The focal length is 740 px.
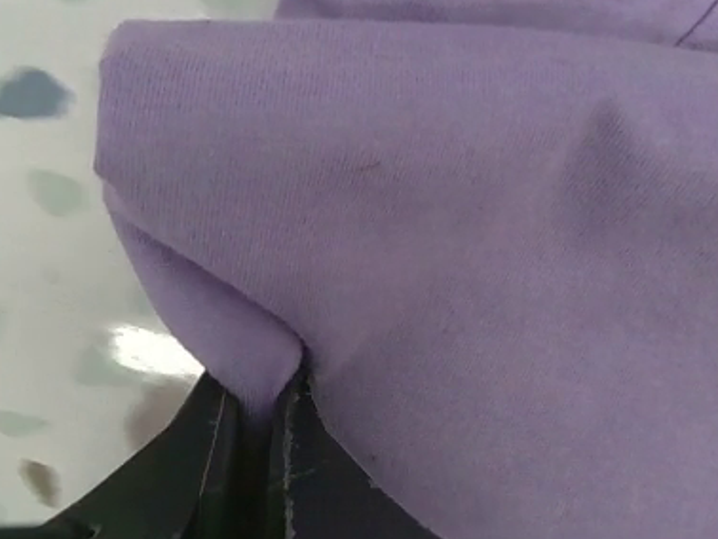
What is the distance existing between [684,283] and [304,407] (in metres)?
0.082

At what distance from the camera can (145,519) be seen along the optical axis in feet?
0.246

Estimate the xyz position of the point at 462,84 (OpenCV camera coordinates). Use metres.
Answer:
(0.018, -0.033, 0.132)

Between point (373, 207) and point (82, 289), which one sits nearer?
point (373, 207)

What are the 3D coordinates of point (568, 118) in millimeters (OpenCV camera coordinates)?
(38, -28, 137)

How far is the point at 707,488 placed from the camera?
0.160 metres

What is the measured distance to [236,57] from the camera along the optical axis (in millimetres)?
124

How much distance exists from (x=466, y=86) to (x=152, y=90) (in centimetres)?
5.5

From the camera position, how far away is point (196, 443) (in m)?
0.100

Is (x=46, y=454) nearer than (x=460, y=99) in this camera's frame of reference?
No

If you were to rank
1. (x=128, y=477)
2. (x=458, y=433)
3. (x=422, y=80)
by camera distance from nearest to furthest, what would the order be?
(x=128, y=477)
(x=422, y=80)
(x=458, y=433)

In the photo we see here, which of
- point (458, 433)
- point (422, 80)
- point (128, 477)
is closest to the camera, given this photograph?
point (128, 477)

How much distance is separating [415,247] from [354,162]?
22 millimetres

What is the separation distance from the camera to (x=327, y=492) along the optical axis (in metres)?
0.085

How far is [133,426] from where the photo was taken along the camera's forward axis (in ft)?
0.564

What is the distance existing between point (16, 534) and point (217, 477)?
5.8 cm

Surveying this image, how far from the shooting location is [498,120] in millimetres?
135

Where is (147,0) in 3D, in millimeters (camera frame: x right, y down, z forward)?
(-45, -57, 152)

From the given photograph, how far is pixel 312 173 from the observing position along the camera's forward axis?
0.129 meters

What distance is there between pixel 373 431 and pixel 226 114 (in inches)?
2.78

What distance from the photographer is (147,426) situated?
172 millimetres

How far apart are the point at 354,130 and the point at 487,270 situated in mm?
40

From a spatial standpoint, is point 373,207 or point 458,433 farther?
point 458,433
